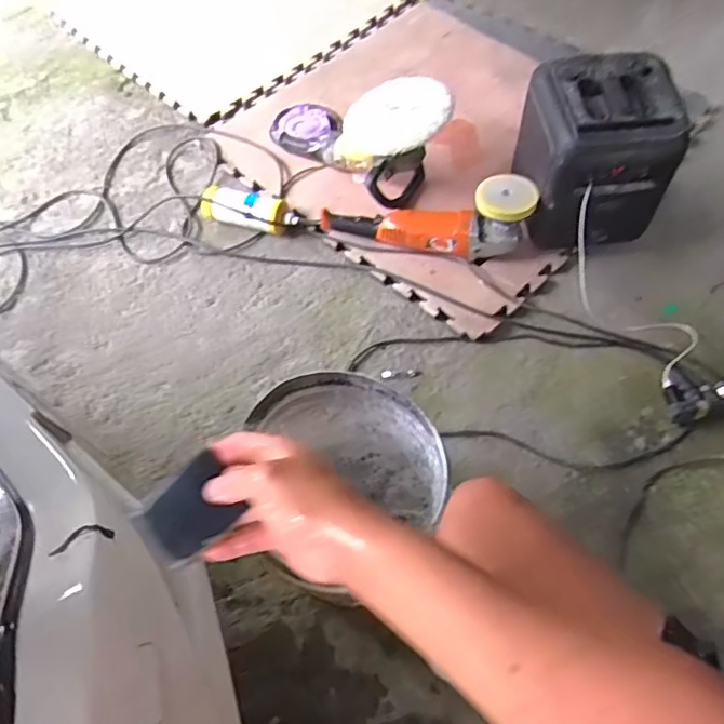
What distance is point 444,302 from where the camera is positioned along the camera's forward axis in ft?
4.351

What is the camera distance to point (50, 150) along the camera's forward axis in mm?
1792

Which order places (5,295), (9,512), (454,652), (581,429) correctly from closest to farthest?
1. (454,652)
2. (9,512)
3. (581,429)
4. (5,295)

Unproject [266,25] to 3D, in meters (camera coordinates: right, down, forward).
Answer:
(-0.329, -1.157, 2.067)

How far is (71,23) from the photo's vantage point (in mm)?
2135

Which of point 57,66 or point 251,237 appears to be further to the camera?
point 57,66

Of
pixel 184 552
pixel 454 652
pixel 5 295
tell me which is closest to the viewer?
pixel 454 652

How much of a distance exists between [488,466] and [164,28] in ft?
6.117

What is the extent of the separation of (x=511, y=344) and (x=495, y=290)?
151 millimetres

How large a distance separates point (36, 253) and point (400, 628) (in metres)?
1.522

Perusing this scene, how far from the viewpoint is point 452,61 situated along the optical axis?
1830 millimetres

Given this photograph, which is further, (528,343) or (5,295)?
(5,295)

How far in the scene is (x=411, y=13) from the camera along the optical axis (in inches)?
78.80

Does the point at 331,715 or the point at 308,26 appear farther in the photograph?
the point at 308,26

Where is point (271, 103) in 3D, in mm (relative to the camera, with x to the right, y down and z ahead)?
(-267, -765, 1778)

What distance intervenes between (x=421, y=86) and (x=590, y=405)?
0.788 m

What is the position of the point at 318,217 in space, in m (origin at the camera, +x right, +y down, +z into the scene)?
(-0.111, -0.366, 1.526)

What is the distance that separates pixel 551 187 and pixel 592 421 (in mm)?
477

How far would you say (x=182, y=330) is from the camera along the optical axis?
4.559 feet

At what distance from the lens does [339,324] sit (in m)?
1.366

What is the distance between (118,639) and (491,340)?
953 mm

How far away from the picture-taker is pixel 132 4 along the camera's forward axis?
222.9 cm

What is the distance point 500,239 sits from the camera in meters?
1.314
